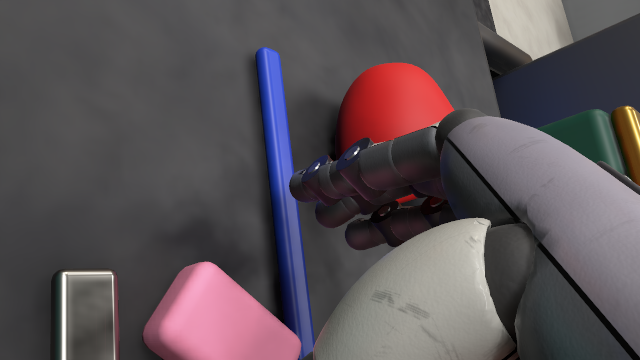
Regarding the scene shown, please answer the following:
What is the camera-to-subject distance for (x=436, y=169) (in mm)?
127

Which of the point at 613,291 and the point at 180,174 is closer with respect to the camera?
the point at 613,291

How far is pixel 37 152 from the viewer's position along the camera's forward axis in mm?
156

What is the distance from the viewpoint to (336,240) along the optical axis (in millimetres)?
238

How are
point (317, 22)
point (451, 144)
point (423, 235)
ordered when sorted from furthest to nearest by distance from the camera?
point (317, 22)
point (451, 144)
point (423, 235)

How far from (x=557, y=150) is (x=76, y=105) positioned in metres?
0.142

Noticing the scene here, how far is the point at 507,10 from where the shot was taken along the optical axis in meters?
3.523

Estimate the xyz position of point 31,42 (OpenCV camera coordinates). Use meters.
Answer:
(-0.089, -0.042, 0.164)

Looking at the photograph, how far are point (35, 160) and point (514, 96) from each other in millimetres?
2573

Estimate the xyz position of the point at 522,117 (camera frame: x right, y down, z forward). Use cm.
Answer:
(93.4, -28.8, 245.8)

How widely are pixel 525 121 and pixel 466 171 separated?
8.312 ft

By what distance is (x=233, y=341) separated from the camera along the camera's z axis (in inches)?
6.46

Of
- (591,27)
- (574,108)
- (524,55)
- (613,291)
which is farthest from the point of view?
(591,27)

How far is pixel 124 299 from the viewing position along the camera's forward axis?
0.162 metres

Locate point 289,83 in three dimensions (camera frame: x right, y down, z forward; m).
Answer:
(-0.014, -0.045, 0.246)

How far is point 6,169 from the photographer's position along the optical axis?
0.149 meters

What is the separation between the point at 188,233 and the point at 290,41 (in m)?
0.115

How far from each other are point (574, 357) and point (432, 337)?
2.0 centimetres

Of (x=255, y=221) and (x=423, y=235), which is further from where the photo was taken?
(x=255, y=221)

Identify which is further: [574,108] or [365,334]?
[574,108]

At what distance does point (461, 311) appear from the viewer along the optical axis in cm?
7.6

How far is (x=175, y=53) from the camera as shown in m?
0.204

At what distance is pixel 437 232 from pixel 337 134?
0.530 ft
